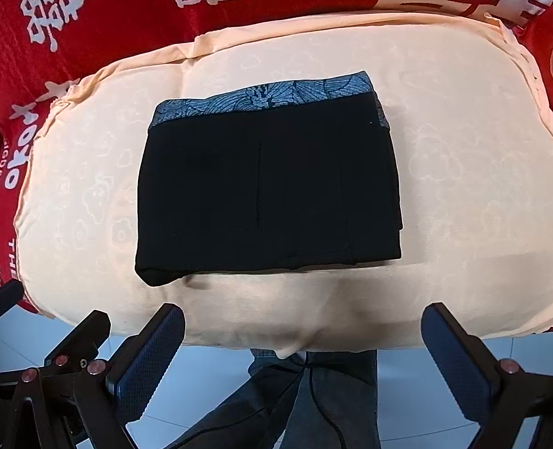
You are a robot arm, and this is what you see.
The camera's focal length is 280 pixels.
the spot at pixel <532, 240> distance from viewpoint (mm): 258
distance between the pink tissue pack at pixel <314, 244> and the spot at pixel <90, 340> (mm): not in the image
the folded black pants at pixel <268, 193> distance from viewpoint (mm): 264
